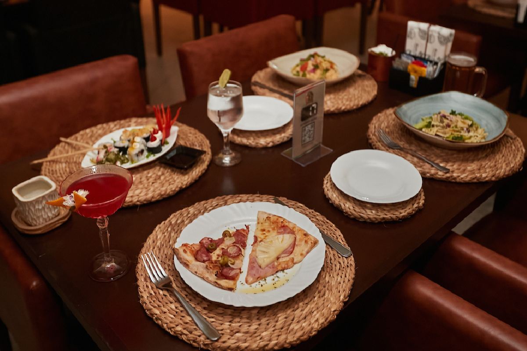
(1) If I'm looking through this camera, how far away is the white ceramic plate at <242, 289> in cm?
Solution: 125
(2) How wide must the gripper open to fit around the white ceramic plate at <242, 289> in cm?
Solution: 25
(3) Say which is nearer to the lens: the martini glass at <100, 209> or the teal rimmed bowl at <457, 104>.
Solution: martini glass
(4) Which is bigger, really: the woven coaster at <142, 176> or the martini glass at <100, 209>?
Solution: woven coaster
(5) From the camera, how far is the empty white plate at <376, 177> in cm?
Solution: 151
